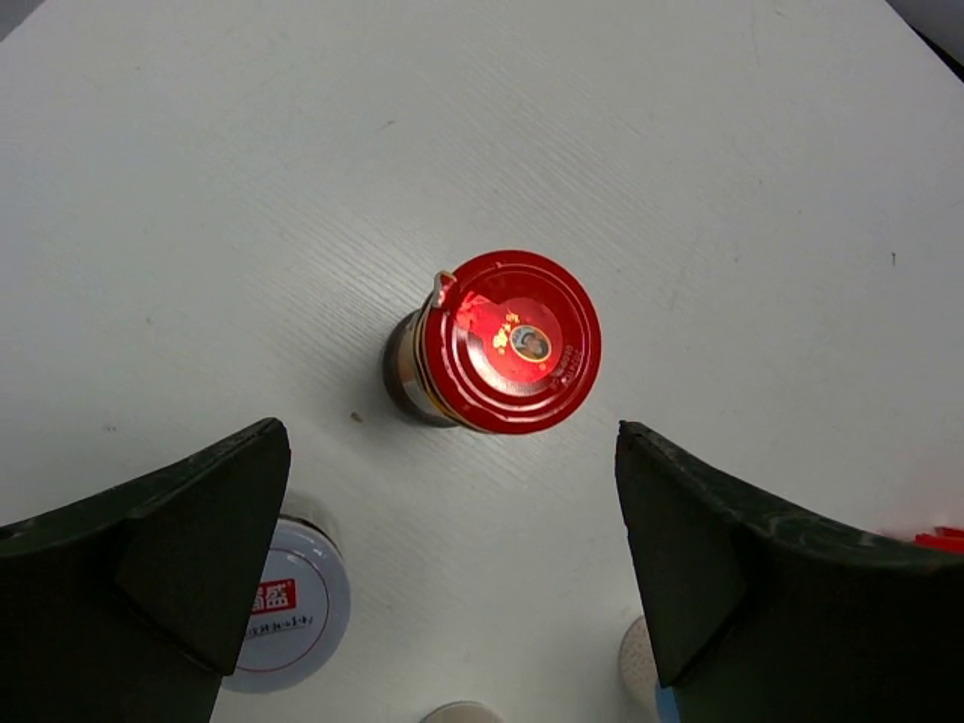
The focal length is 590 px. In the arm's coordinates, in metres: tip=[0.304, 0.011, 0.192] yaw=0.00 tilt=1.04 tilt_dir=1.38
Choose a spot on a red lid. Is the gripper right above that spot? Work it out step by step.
Red lid: pixel (509, 339)
Where the gripper would land: (357, 436)
Error right in the picture ≈ 0.034 m
Error up in the picture ≈ 0.033 m
Picture right, in the arm's axes = (cos(yaw), sin(yaw)) = (cos(0.00), sin(0.00)) = (1.000, 0.000)
Picture up, in the arm's axes = (-sin(yaw), cos(yaw)) = (0.000, 1.000)
Move = error right × picture right + error up × picture up = 0.034 × (1.000, 0.000) + 0.033 × (0.000, 1.000) = (0.034, 0.033) m
New position = tip + move = (0.304, 0.011) + (0.034, 0.033) = (0.338, 0.044) m
Length of the move = √(0.034² + 0.033²) = 0.047 m
Lined up (within 0.02 m)? 0.047 ≥ 0.02, so no
